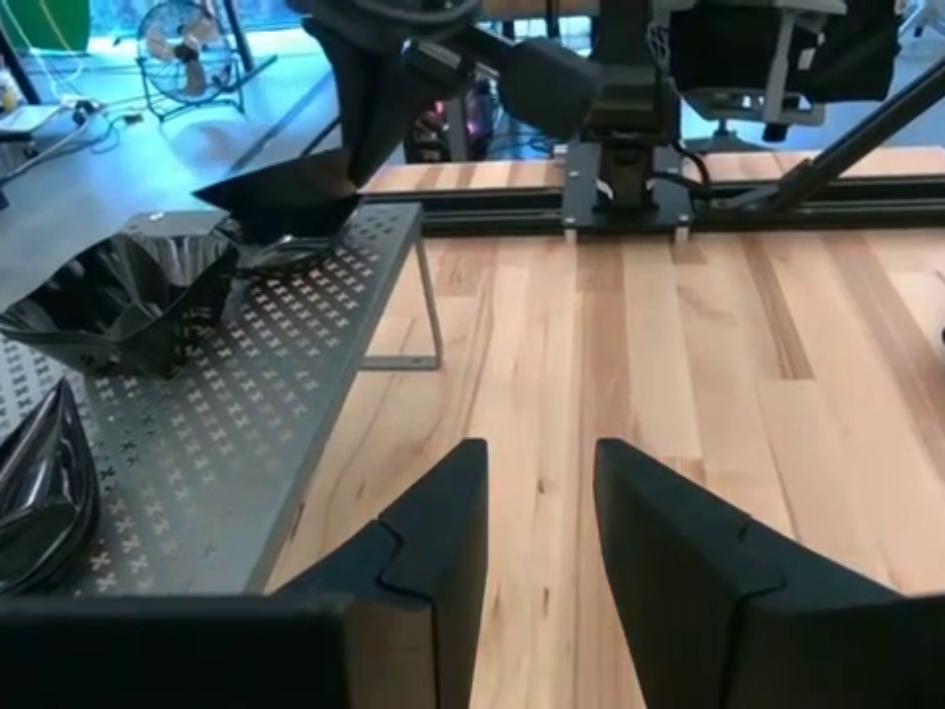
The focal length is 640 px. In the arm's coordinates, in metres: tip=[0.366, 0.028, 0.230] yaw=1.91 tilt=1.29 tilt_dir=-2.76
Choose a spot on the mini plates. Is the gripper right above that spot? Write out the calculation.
Mini plates: at (119, 294)
Going straight down, the gripper lands: below the image
Offset right in the image ≈ -0.220 m
Offset up in the image ≈ 0.221 m
Image right, in the arm's axes = (cos(yaw), sin(yaw)) = (cos(1.91), sin(1.91)) = (-0.333, 0.943)
Image up, in the arm's axes = (-sin(yaw), cos(yaw)) = (-0.943, -0.333)
Move = offset right * image right + offset up * image up = -0.220 * (-0.333, 0.943) + 0.221 * (-0.943, -0.333) = (-0.135, -0.281) m
Goal = tip + move = (0.366, 0.028) + (-0.135, -0.281) = (0.231, -0.253) m
Length of the move = sqrt((-0.135)^2 + (-0.281)^2) = 0.312 m
Lined up (within 0.02 m)? 0.312 >= 0.02, so no
